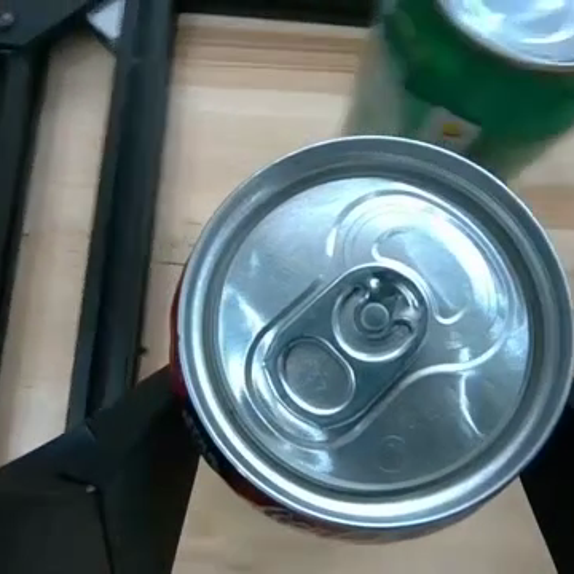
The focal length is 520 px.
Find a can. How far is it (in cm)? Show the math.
Position in the image: (375, 334)
Edges: (373, 137), (373, 541)
Size in pixels = 541 − 137 = 404 px
Actual size ≈ 6.3 cm
Depth = focal length × actual size / size in pixels = 520 × 6.3 / 404 = 8.1 cm
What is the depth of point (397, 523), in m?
0.071
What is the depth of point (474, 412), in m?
0.077
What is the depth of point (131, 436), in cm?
6.9
